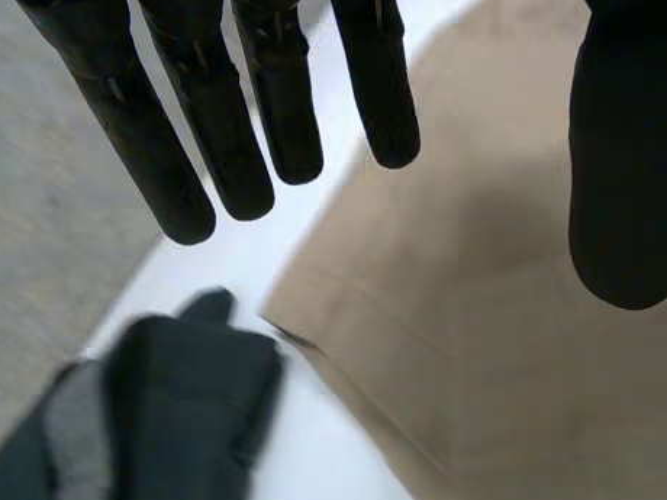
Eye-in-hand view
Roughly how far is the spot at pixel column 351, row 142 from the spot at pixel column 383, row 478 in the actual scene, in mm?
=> 235 millimeters
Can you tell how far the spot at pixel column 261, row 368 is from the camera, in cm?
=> 26.2 centimeters
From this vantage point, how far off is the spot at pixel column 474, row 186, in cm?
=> 25.1 centimeters
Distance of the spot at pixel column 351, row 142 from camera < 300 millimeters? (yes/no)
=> No
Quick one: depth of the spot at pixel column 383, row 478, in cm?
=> 19.6 centimeters
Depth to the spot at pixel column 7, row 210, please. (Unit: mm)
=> 531 millimeters
